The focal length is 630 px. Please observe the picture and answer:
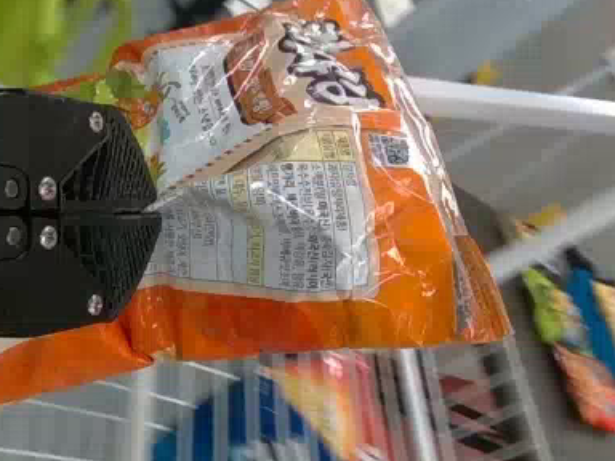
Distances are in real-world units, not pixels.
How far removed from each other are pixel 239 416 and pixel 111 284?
338 mm

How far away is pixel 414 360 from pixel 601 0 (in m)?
1.671

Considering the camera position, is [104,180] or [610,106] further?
[610,106]

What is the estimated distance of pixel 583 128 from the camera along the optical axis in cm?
37.9

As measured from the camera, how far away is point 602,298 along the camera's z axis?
1375 millimetres

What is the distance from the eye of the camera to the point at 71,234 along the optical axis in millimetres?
146

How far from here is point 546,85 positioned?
1874mm

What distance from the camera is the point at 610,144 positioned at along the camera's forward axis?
160.6cm

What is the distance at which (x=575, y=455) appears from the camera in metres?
1.098

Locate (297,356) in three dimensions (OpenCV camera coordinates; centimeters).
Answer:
(-0.7, 9.8, 49.9)

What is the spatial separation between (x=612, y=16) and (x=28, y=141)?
1.970m

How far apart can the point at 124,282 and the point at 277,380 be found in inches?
13.17

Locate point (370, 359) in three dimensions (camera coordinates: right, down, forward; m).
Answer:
(0.054, 0.108, 0.529)

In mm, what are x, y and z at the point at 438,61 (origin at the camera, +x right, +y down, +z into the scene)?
(455, -591, 2150)

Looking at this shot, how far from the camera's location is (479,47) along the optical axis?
203.7 centimetres

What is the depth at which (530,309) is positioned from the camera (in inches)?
50.39

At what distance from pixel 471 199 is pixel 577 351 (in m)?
0.396

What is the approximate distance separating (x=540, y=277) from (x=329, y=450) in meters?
0.974

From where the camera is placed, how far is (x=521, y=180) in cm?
171.2
